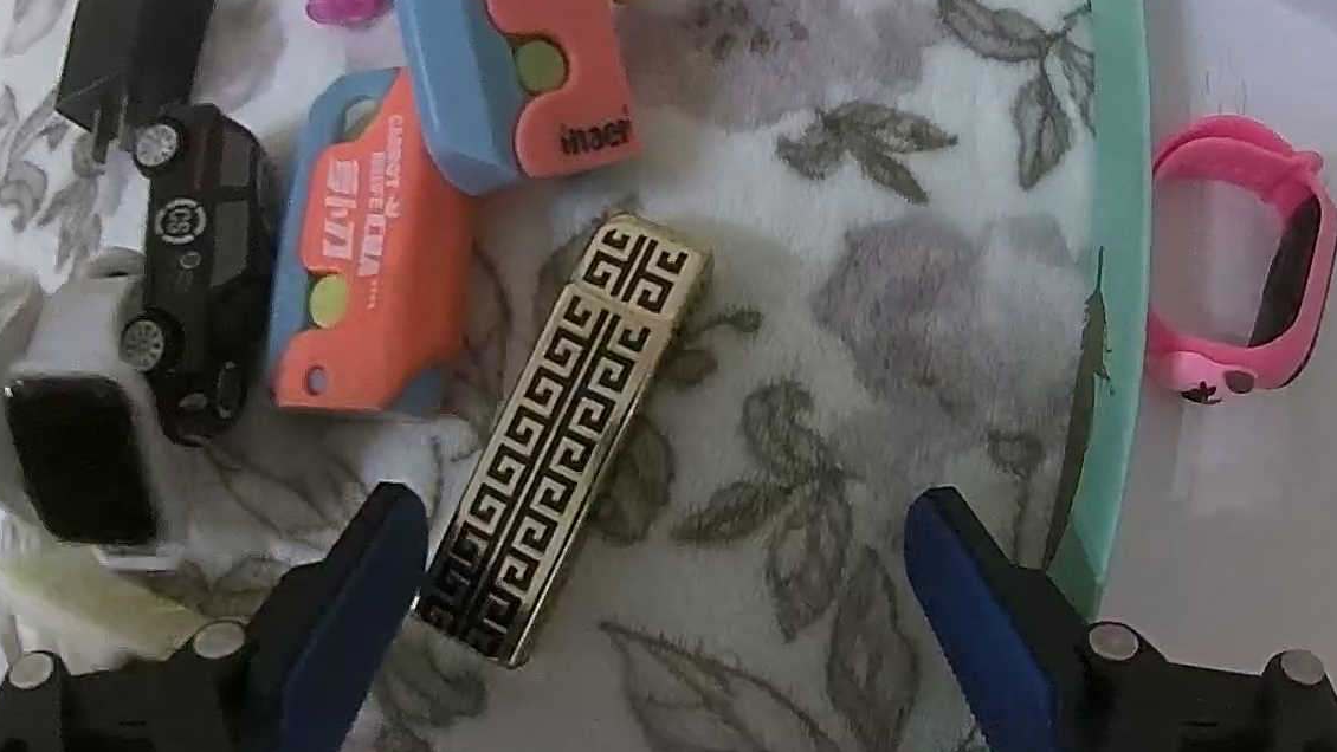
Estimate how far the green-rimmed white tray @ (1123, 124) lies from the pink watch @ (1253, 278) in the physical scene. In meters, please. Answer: 0.051 m.
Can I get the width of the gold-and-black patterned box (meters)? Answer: 0.021 m.
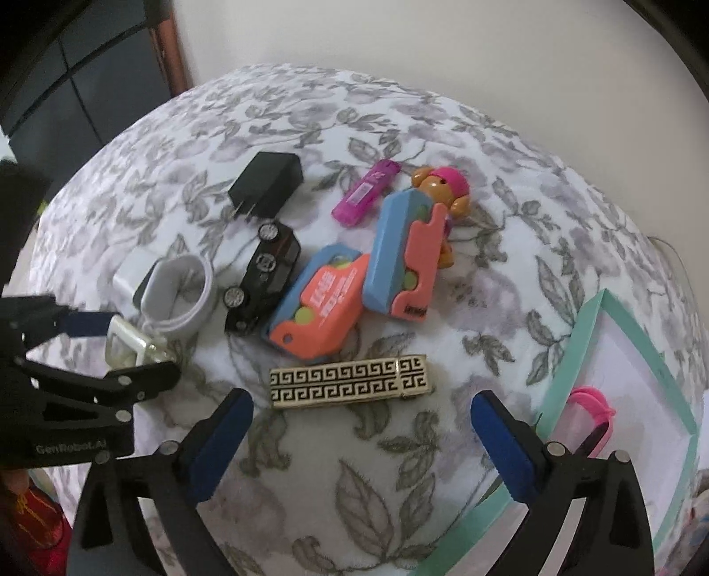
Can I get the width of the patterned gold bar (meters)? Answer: 0.020 m.
